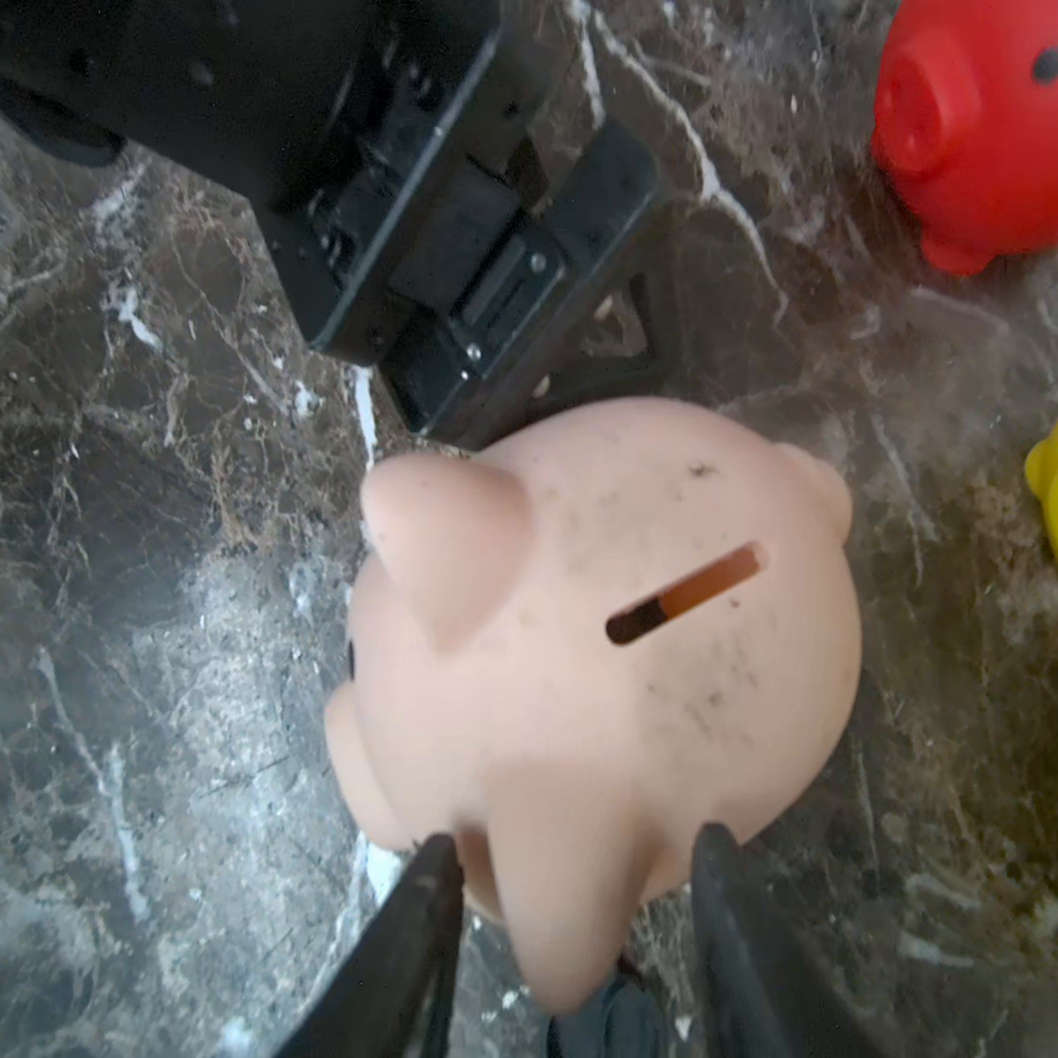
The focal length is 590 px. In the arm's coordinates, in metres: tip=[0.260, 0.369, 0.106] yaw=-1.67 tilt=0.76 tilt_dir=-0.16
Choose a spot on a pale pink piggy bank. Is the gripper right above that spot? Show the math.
Pale pink piggy bank: pixel (605, 614)
Going straight down, the gripper lands at: (578, 864)
Error right in the picture ≈ 0.004 m
Error up in the picture ≈ 0.038 m
Picture right, in the arm's axes = (cos(yaw), sin(yaw)) = (cos(-1.67), sin(-1.67)) = (-0.099, -0.995)
Picture up, in the arm's axes = (-sin(yaw), cos(yaw)) = (0.995, -0.099)
Move = error right × picture right + error up × picture up = 0.004 × (-0.099, -0.995) + 0.038 × (0.995, -0.099) = (0.037, -0.008) m
Target = tip + move = (0.260, 0.369) + (0.037, -0.008) = (0.297, 0.361) m
Length of the move = √(0.037² + (-0.008)²) = 0.038 m
Lined up (within 0.02 m)? 0.038 ≥ 0.02, so no
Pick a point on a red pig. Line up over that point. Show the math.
Red pig: pixel (1051, 108)
Going straight down, the gripper lands at: (578, 864)
Error right in the picture ≈ 0.134 m
Error up in the picture ≈ 0.176 m
Picture right, in the arm's axes = (cos(yaw), sin(yaw)) = (cos(-1.67), sin(-1.67)) = (-0.099, -0.995)
Picture up, in the arm's axes = (-sin(yaw), cos(yaw)) = (0.995, -0.099)
Move = error right × picture right + error up × picture up = 0.134 × (-0.099, -0.995) + 0.176 × (0.995, -0.099) = (0.162, -0.151) m
Target = tip + move = (0.260, 0.369) + (0.162, -0.151) = (0.422, 0.218) m
Length of the move = √(0.162² + (-0.151)²) = 0.221 m
Lined up already (within 0.02 m)? 0.221 ≥ 0.02, so no
